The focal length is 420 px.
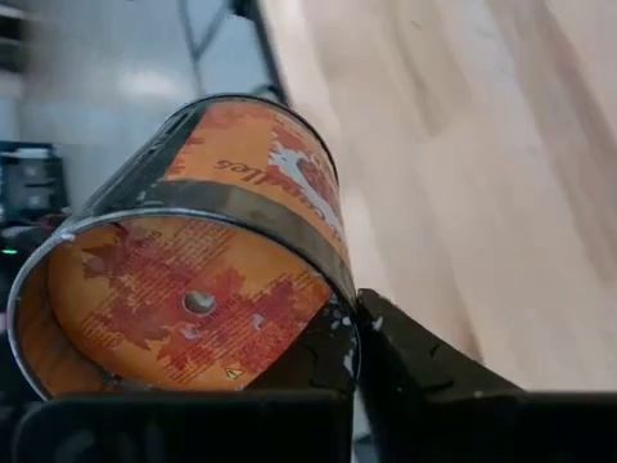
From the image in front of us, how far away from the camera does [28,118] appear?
4411 mm

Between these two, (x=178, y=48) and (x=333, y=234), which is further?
(x=178, y=48)

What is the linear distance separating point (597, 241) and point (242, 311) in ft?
0.516

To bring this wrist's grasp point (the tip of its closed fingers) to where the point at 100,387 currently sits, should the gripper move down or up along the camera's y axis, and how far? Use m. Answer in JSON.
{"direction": "down", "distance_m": 0.022}

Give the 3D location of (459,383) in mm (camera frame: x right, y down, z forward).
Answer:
(22, 22, 59)

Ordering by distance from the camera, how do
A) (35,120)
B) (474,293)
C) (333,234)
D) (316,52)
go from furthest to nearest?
(35,120)
(316,52)
(474,293)
(333,234)

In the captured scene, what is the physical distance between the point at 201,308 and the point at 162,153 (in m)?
0.039

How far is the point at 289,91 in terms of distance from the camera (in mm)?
341

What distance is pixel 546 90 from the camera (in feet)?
0.612

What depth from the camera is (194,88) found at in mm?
2478

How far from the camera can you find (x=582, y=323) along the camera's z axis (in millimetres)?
183

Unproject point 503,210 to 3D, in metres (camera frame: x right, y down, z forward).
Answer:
(0.098, -0.011, 0.207)

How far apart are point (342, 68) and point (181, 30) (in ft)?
8.725

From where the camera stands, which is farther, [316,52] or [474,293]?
[316,52]

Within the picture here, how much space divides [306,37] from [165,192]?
10.87 inches

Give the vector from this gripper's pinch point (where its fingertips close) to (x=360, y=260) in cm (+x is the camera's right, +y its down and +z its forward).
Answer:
(2.5, 0.1, 18.2)

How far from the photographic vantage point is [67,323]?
0.335 ft

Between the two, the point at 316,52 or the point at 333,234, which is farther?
the point at 316,52

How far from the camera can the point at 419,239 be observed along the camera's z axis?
0.250 meters

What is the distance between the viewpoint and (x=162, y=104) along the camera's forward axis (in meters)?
2.839

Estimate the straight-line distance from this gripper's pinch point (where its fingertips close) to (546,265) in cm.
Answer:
13.1

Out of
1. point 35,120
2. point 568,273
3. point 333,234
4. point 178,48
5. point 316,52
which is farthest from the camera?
point 35,120

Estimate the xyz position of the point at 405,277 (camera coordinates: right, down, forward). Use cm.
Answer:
(6.1, 2.9, 26.1)

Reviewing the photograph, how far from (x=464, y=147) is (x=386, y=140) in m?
0.056

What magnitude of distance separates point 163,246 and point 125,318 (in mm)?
24

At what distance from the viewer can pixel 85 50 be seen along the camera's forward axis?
3.921 metres

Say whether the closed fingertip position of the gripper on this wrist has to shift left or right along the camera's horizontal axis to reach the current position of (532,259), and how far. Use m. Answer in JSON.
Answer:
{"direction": "right", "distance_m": 0.096}
